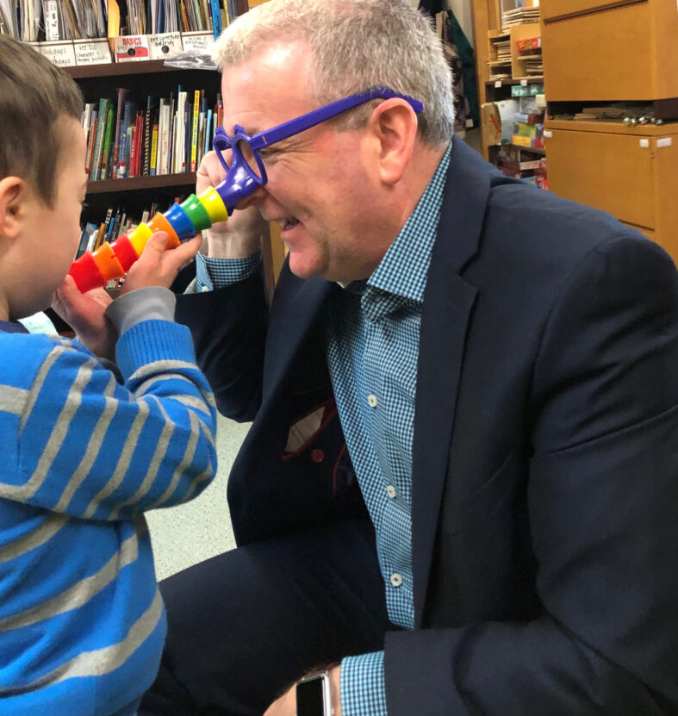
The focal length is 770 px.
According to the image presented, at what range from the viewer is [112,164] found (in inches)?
116

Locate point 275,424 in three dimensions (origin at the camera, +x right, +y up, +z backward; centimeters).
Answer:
(-10, -11, -122)

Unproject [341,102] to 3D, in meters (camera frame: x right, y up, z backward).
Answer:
(0.00, 0.32, -0.98)

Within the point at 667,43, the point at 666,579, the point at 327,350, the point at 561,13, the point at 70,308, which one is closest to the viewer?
the point at 666,579

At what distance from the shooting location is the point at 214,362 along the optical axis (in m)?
1.39

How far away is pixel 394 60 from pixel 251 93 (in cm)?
19

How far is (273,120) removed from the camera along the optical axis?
3.28 ft

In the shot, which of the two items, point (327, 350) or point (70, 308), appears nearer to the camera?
point (70, 308)

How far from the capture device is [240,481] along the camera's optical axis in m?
1.25

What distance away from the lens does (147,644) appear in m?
0.81

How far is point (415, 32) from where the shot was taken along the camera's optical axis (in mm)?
1032

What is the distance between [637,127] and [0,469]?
2733mm

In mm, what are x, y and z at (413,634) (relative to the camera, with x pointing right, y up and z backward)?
(85, -312, -868)

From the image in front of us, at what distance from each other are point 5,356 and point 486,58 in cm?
600

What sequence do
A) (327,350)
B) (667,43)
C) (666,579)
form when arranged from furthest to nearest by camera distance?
(667,43) > (327,350) > (666,579)

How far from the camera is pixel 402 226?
40.9 inches

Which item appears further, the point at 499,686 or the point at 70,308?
the point at 70,308

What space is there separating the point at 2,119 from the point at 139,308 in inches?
10.3

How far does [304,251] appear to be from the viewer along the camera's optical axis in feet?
3.51

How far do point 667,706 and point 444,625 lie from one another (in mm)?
252

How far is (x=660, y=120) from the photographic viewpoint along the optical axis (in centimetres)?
278

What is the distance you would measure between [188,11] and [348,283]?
213cm

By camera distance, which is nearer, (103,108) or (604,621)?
(604,621)
